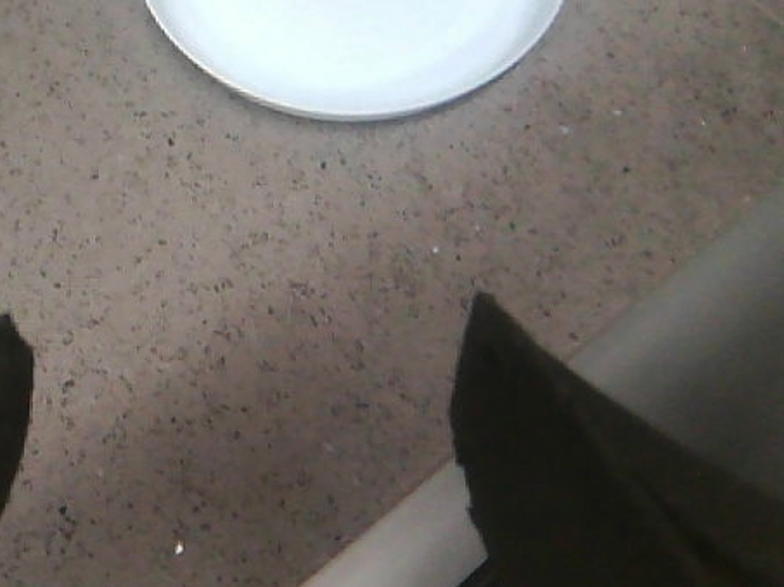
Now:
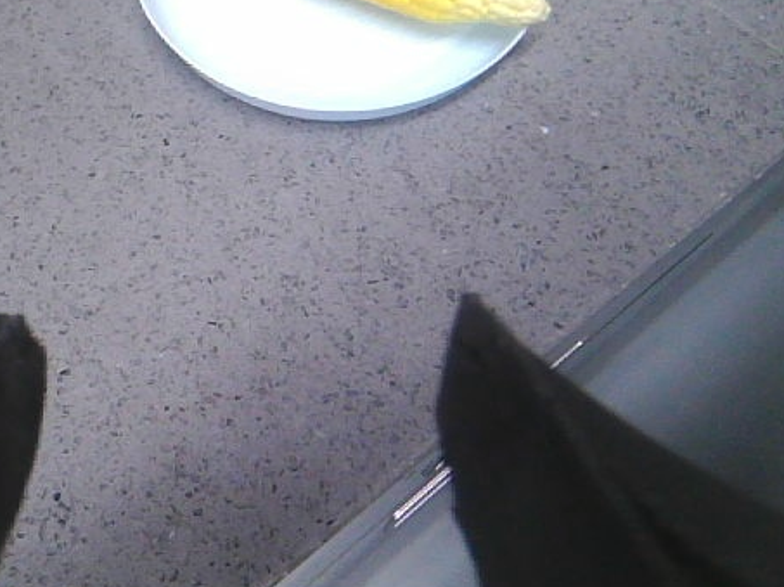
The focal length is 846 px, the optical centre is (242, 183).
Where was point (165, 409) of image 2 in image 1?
[171, 421]
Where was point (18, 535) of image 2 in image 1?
[24, 549]
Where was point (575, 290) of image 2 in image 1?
[592, 299]
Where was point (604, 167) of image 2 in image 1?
[625, 169]
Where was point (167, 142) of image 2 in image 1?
[172, 142]
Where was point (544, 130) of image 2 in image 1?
[563, 130]
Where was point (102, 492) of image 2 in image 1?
[109, 506]
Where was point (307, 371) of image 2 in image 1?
[316, 384]
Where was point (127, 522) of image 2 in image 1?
[133, 540]
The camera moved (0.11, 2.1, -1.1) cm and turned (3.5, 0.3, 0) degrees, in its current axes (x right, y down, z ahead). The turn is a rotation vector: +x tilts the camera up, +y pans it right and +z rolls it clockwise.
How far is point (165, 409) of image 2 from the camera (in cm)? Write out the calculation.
Match in image 1: (171, 421)
Lens distortion: small
Without the rotation = (171, 421) rotated by (-3.5, -0.3, 0) degrees = (165, 478)
Disparity in y = 478 - 409 = 69 px
Pixels from centre = 478 - 183 = 295 px
Depth = (focal length * move down - pixels from centre * move ahead) / disparity = (846 * 2.1 - 295 * (-1.1)) / 69 = (1776.6 - (-324.5)) / 69 = 2101.1 / 69 = 30.5 cm
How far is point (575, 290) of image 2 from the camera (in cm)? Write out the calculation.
Match in image 1: (592, 299)
Lens distortion: small
Without the rotation = (592, 299) rotated by (-3.5, -0.3, 0) degrees = (590, 352)
Disparity in y = 352 - 290 = 62 px
Pixels from centre = 352 - 183 = 169 px
Depth = (focal length * move down - pixels from centre * move ahead) / disparity = (846 * 2.1 - 169 * (-1.1)) / 62 = (1776.6 - (-185.9)) / 62 = 1962.5 / 62 = 31.7 cm
